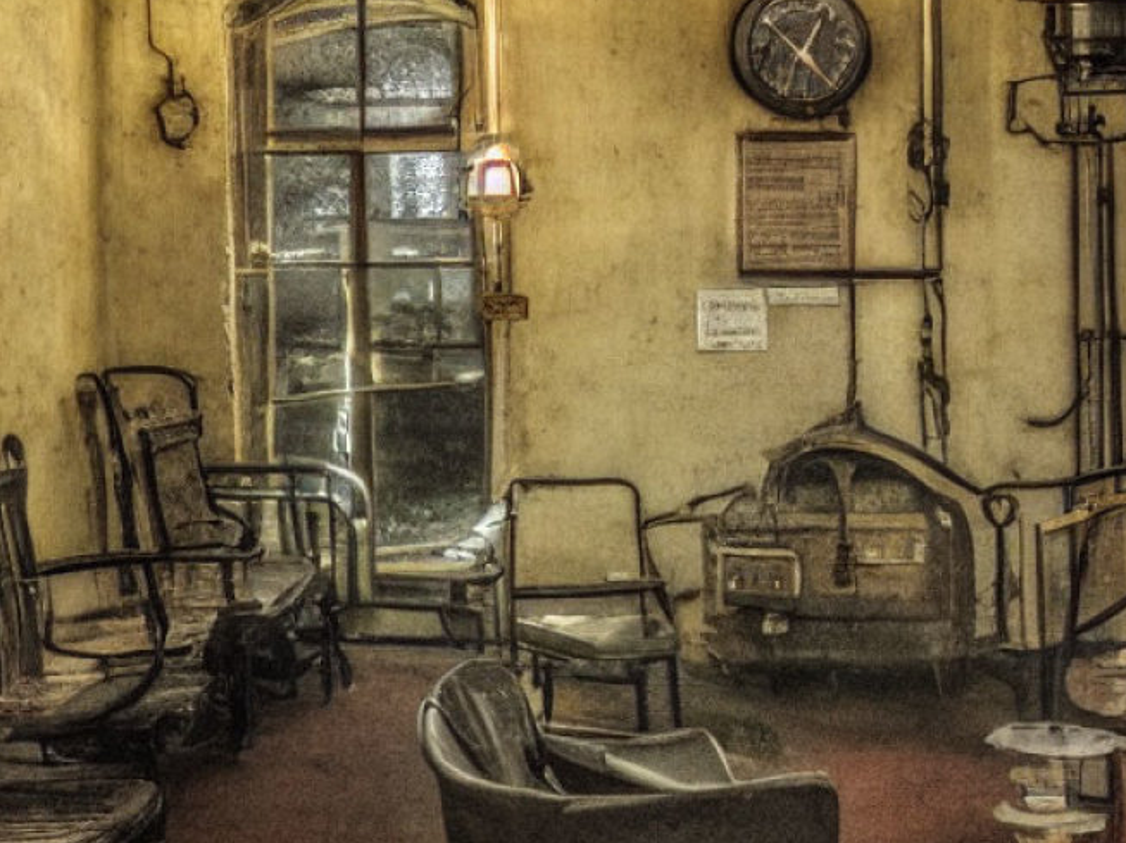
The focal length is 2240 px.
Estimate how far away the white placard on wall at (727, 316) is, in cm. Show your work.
Endpoints: (694, 319), (768, 319)
Actual size ≈ 27.9 cm
Size in the image = 768 - 694 = 74 px
Distance = focal length * actual size / size in the image = 2240 * 27.9 / 74 = 844.5 cm
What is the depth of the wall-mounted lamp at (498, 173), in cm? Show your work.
Endpoints: (498, 139), (498, 218)
Actual size ≈ 28.4 cm
Size in the image = 218 - 139 = 79 px
Distance = focal length * actual size / size in the image = 2240 * 28.4 / 79 = 805.3 cm
